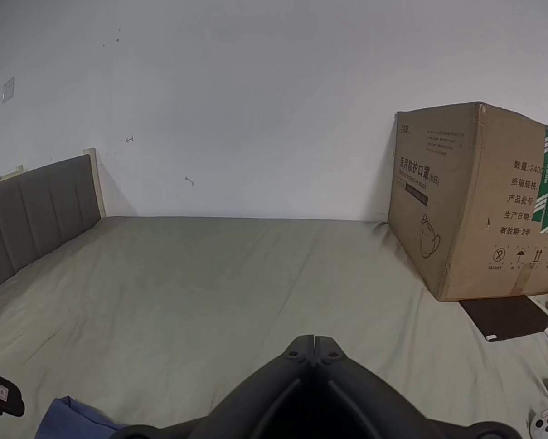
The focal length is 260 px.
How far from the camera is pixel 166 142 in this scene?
3.744 feet

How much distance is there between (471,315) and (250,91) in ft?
3.66

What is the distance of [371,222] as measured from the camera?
1.09m

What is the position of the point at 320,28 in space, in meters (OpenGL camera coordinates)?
(0.164, 0.801, -0.880)

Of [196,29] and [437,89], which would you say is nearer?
[437,89]

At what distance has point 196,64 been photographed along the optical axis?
39.44 inches

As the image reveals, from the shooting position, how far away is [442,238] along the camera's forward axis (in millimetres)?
566

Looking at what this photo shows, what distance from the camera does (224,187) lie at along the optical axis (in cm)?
117.7

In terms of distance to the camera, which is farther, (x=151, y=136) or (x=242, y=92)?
(x=151, y=136)

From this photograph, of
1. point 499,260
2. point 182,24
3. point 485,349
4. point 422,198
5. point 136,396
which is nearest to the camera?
point 136,396

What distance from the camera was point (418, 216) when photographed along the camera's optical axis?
0.73 m

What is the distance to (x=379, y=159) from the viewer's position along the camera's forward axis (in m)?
1.04

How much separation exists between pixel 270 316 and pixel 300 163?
2.377ft

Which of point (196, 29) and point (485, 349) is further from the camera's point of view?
point (196, 29)

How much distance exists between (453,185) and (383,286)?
1.052 ft

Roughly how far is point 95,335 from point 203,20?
1.23 m

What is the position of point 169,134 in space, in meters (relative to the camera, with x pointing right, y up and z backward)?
(-0.501, 0.395, -1.127)

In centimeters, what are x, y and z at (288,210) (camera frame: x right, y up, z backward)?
(6.7, 4.0, -117.4)

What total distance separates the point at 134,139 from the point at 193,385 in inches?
46.41

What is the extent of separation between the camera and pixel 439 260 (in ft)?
1.86

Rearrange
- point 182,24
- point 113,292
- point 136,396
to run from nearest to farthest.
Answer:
point 136,396 < point 113,292 < point 182,24

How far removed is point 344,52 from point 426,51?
36.9cm

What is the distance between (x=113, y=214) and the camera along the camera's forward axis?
1.30 metres
